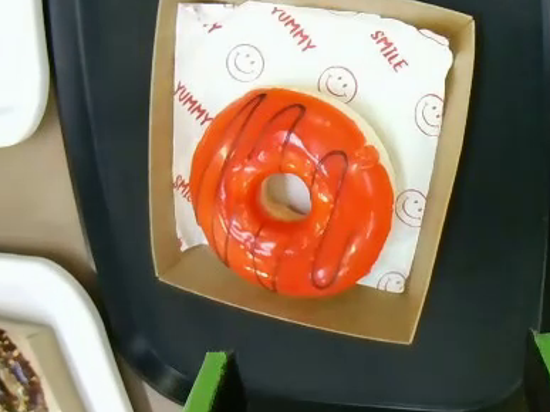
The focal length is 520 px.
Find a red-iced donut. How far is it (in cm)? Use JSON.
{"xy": [270, 132], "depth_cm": 20.8}
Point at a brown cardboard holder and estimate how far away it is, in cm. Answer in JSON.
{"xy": [36, 341], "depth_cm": 31.8}
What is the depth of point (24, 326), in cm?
32.2
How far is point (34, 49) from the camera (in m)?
0.24
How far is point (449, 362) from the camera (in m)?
0.26
